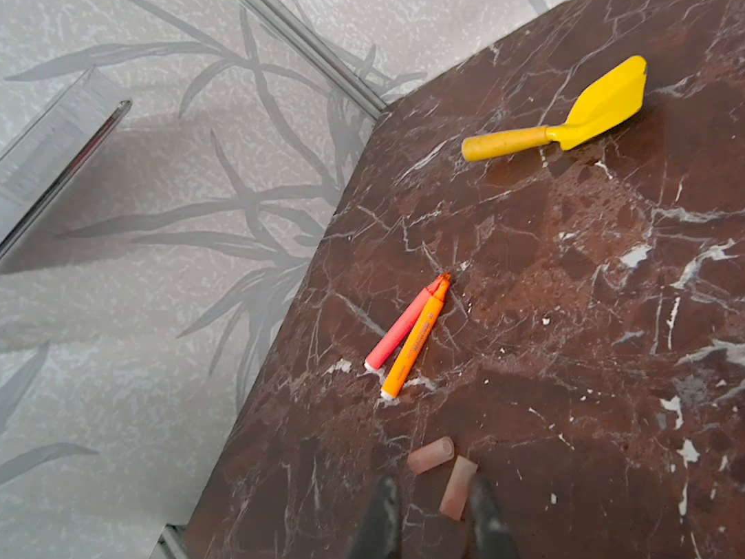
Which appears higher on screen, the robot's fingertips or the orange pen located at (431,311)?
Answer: the orange pen located at (431,311)
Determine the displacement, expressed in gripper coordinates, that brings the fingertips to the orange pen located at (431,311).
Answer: right 1.0 cm / down 17.7 cm / forward 30.3 cm
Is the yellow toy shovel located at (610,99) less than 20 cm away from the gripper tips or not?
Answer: no
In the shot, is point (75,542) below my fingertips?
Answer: yes
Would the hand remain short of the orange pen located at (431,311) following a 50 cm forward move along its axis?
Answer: no
